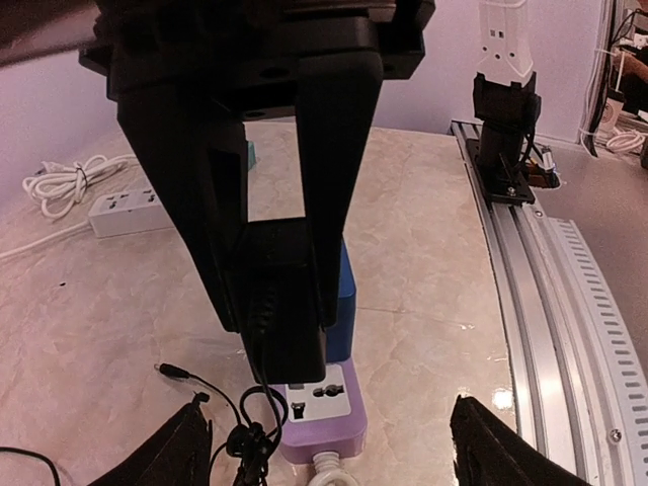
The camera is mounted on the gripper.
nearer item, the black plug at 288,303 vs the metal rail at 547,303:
the black plug
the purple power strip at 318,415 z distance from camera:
17.5 centimeters
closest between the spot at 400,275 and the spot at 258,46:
the spot at 258,46
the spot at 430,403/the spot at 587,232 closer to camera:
the spot at 430,403
